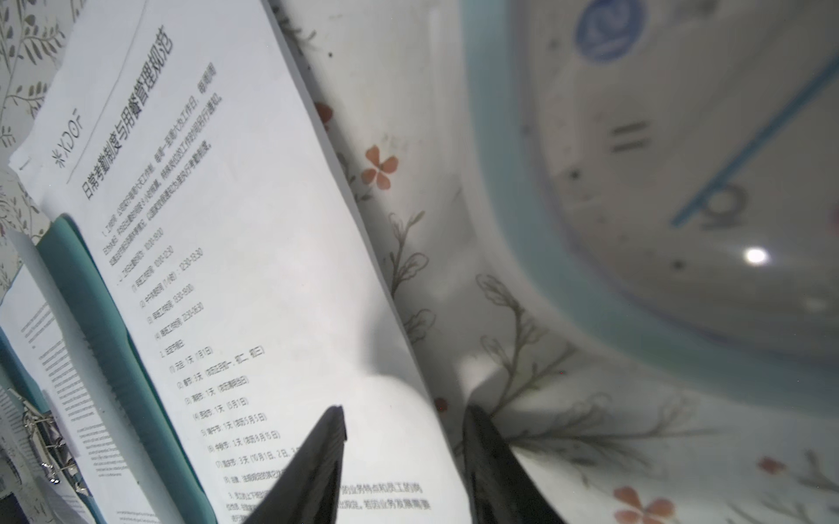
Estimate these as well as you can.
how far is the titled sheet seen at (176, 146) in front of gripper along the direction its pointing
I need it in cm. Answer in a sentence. Only counting the approach direction, the titled sheet seen at (176, 146) is forward of the fingertip plane by 7.0 centimetres.
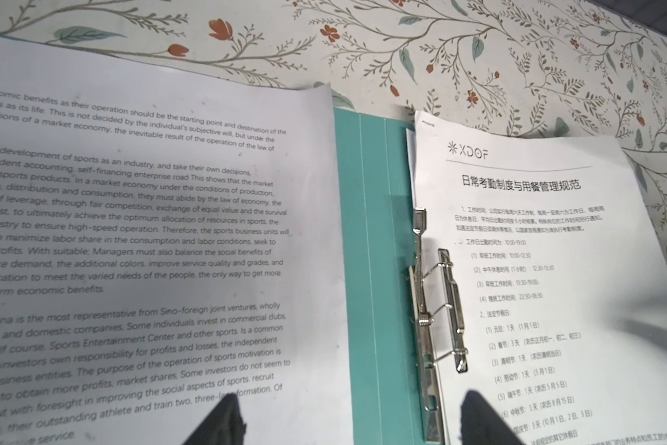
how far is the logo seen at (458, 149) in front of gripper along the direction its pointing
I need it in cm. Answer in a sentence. Only counting the approach direction, the logo seen at (458, 149) is forward of the fingertip plane by 20.3 centimetres.
